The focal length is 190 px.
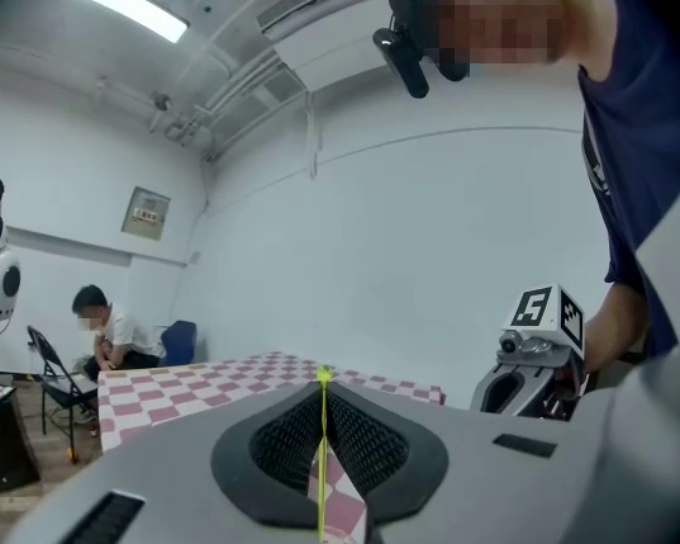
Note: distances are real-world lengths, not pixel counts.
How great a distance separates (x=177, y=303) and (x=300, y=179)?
78.53 inches

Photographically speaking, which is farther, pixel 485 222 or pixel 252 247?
pixel 252 247

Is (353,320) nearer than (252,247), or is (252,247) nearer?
(353,320)

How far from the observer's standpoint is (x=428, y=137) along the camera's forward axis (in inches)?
40.22

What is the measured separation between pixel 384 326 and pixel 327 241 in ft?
1.998

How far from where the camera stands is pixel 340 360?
100.3cm

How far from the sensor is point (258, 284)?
54.71 inches

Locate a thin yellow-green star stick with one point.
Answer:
(323,469)

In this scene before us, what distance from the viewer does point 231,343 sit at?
1433mm

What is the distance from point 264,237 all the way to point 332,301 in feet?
2.660

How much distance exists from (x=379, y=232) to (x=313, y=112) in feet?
4.435

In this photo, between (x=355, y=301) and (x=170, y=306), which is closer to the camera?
(x=355, y=301)

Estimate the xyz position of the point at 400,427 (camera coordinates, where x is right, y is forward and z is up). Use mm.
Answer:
(25, 60, -60)

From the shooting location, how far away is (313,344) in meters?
1.094

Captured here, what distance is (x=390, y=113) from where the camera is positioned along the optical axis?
117.4 centimetres

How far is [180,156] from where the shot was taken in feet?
5.999

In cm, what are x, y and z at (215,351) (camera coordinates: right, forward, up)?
(-118.5, 151.8, -75.8)

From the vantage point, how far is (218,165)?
2205 mm
